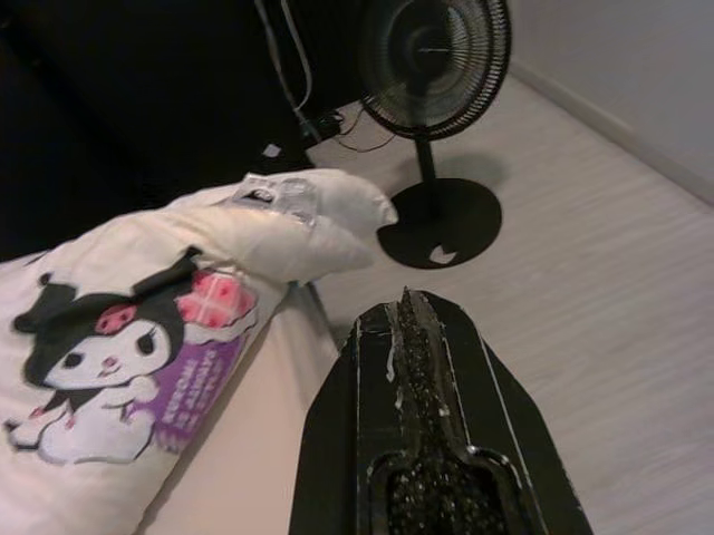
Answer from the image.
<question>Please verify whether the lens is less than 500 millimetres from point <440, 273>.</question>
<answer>No</answer>
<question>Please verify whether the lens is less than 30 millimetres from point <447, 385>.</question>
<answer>No</answer>
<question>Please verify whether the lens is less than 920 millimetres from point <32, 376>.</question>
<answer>Yes</answer>
